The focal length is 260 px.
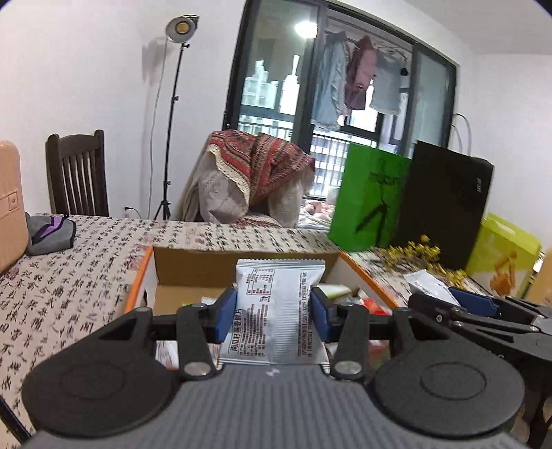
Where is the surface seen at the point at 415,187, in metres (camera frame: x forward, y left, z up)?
(0.622, -0.386, 0.116)

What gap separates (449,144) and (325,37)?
1798 mm

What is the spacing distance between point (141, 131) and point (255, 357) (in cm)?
186.8

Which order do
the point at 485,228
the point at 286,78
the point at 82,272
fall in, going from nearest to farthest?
the point at 82,272
the point at 485,228
the point at 286,78

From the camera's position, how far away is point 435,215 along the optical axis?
0.608m

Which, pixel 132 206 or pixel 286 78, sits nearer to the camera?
pixel 132 206

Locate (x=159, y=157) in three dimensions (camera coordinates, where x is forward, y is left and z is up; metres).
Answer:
(1.597, 0.779, 0.499)

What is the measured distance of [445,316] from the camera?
138 mm

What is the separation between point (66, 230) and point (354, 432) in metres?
0.669

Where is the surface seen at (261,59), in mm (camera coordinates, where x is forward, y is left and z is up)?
(1785, 100, 1403)

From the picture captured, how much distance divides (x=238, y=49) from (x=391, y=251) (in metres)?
1.852

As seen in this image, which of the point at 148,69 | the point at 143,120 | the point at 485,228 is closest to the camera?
the point at 485,228

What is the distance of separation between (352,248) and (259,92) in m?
1.842

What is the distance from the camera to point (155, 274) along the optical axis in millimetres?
372

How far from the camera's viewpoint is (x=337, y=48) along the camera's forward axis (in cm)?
219.7

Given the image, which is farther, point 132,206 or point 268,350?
point 132,206

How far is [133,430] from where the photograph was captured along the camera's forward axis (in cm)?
3.4

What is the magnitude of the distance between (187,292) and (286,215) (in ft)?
3.222

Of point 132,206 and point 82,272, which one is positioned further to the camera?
point 132,206

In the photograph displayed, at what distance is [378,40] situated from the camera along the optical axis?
2.297m

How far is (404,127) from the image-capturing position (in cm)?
228.9

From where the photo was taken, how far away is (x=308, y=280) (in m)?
0.150

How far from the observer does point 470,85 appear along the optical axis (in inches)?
75.09
